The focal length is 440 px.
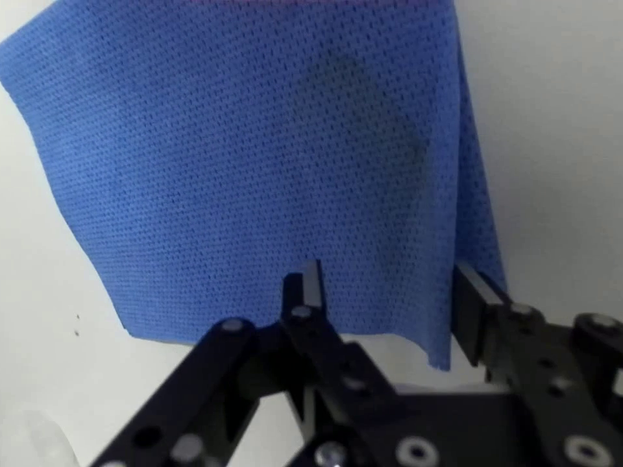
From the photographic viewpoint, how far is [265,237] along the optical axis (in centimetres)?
21.2

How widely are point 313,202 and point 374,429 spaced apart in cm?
12.7

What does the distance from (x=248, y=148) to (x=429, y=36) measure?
0.288ft

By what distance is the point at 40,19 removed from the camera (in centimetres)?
22.1

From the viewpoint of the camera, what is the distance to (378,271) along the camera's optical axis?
19.2cm

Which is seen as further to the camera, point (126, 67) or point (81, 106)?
point (81, 106)

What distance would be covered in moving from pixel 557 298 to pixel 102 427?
1.203ft

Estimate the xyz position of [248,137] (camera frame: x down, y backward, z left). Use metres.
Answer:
(-0.043, -0.197, 0.028)

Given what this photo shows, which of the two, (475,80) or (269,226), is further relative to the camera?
(269,226)

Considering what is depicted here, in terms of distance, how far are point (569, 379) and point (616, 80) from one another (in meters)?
0.098

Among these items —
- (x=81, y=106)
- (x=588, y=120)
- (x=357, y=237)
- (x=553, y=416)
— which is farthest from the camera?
(x=81, y=106)

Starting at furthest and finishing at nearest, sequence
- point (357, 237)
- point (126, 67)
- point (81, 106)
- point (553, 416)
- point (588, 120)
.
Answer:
1. point (81, 106)
2. point (126, 67)
3. point (357, 237)
4. point (588, 120)
5. point (553, 416)

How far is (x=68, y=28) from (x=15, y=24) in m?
0.058

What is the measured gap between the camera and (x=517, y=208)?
16.3cm

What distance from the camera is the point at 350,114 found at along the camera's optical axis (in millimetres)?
174

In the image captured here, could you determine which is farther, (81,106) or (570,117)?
(81,106)

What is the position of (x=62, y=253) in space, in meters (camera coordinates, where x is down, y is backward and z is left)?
(0.014, -0.306, 0.175)

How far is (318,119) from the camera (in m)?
0.178

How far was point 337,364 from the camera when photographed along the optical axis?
3.87 inches

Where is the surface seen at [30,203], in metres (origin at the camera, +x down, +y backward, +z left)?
(-0.021, -0.303, 0.196)

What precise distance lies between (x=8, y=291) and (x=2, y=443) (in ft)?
0.495

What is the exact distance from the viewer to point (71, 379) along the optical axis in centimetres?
36.6

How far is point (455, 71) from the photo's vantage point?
151 millimetres
